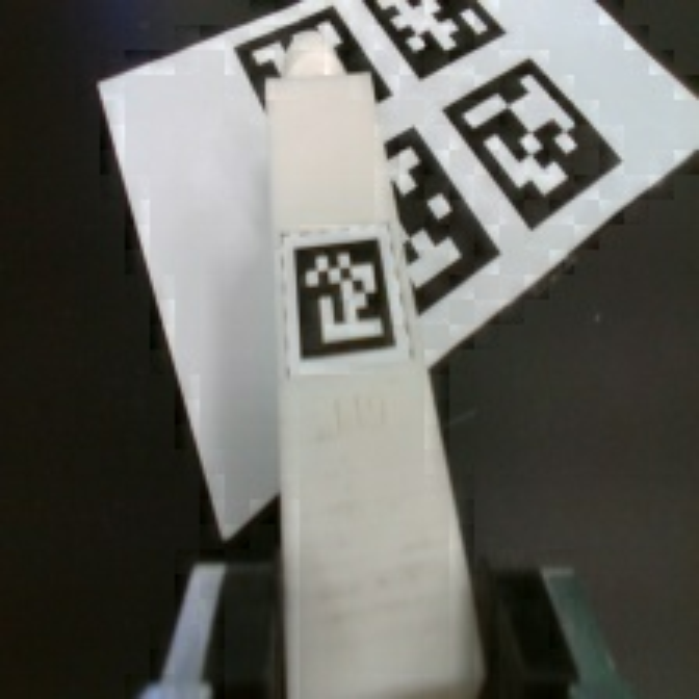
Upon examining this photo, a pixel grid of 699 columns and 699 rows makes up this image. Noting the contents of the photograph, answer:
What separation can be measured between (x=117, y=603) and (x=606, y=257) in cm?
15.3

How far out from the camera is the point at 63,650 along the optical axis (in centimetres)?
10.4

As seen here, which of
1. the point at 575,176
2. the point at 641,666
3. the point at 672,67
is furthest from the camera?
the point at 672,67

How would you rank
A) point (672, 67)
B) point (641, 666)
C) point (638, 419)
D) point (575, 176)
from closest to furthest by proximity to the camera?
point (641, 666)
point (638, 419)
point (575, 176)
point (672, 67)

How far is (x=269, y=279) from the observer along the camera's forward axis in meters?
0.15

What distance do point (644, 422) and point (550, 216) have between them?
5.2 cm

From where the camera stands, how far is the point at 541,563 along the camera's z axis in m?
0.12

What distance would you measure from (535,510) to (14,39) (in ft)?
0.74

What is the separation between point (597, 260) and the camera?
0.16 meters

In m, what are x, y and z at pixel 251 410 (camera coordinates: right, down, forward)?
(-0.028, 0.010, 0.131)

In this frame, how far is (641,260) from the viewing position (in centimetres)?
16.3

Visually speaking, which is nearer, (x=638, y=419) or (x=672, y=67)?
(x=638, y=419)

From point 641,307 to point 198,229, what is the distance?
0.462ft

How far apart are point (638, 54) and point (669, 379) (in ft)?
0.38

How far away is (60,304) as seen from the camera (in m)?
0.14

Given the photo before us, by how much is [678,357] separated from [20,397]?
18.4 centimetres

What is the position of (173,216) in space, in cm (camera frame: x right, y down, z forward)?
(-6.0, -2.4, 16.2)

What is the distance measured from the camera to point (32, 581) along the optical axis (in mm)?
109

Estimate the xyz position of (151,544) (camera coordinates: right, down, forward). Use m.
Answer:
(-0.047, 0.026, 0.114)

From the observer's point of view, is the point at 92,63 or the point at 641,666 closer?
the point at 641,666

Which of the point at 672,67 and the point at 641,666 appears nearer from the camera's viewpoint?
the point at 641,666

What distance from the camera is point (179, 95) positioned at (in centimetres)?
19.2

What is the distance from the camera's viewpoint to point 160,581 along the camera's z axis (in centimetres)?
11.1
